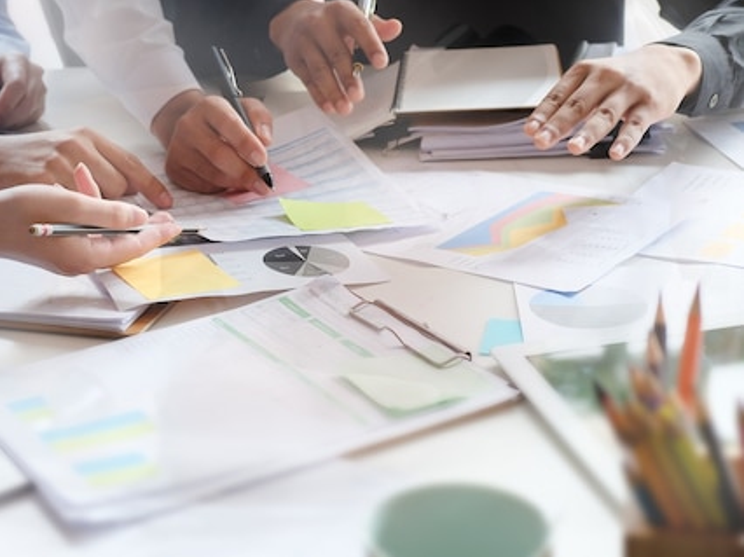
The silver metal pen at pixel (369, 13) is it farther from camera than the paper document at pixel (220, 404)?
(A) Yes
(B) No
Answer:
(A)
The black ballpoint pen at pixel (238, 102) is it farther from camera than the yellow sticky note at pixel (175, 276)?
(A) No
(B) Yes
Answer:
(B)
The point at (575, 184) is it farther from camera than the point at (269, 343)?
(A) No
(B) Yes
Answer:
(B)
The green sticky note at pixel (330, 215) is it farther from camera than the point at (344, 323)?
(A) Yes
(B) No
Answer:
(A)
